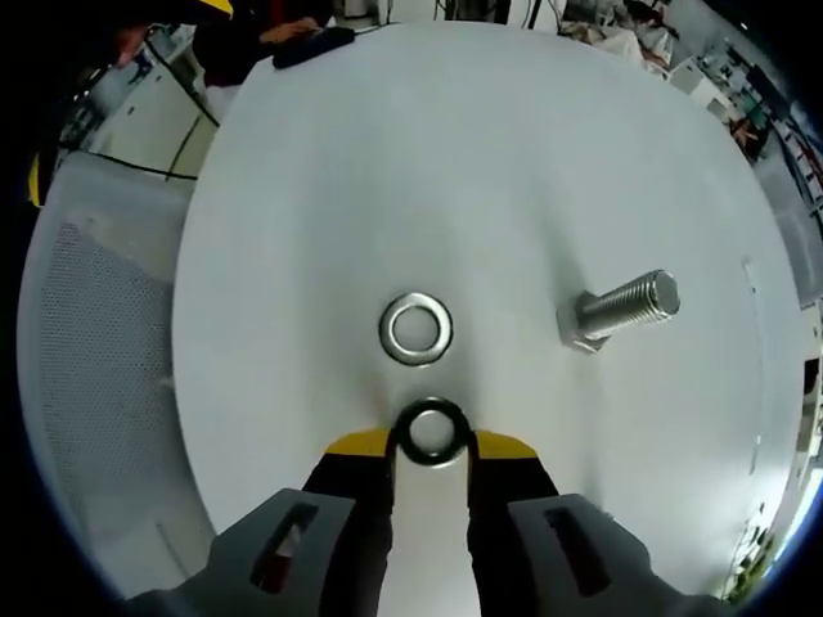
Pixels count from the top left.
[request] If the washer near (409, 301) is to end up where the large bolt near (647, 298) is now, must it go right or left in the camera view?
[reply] right
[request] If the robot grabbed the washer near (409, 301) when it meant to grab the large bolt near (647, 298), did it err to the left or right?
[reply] left
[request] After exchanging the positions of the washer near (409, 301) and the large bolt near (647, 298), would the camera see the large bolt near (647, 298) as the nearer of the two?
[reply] no
